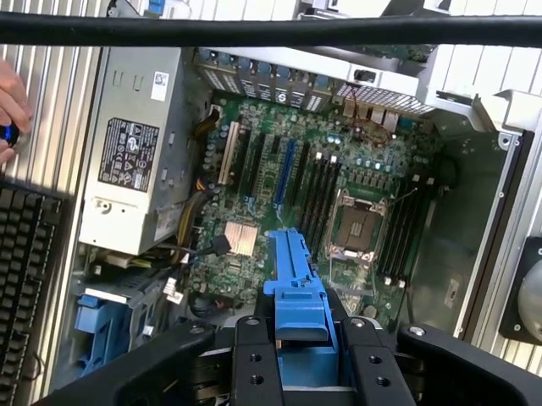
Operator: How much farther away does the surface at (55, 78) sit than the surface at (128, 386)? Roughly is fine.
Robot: Approximately 16 in
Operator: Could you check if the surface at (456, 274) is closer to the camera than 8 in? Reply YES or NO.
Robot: NO
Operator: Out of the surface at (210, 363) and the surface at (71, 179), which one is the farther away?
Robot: The surface at (71, 179)
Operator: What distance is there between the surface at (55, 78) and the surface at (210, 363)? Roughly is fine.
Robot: Approximately 22 in
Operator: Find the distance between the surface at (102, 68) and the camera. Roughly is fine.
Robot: Approximately 12 in
